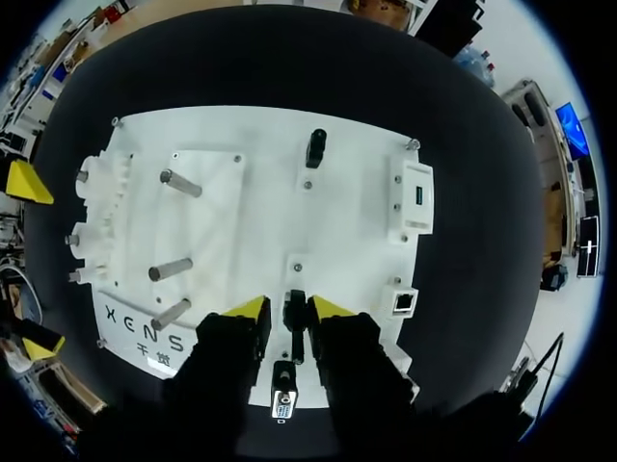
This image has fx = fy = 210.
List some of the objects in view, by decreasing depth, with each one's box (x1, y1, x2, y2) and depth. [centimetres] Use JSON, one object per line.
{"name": "white plastic board", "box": [93, 107, 417, 406], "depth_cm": 12.7}
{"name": "white ethernet port block", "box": [381, 284, 418, 319], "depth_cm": 11.8}
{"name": "metal cylindrical peg", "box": [160, 169, 202, 197], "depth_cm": 8.5}
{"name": "metal cylindrical peg", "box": [148, 258, 193, 282], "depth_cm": 8.2}
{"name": "metal cylindrical peg", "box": [150, 298, 192, 331], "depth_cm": 8.1}

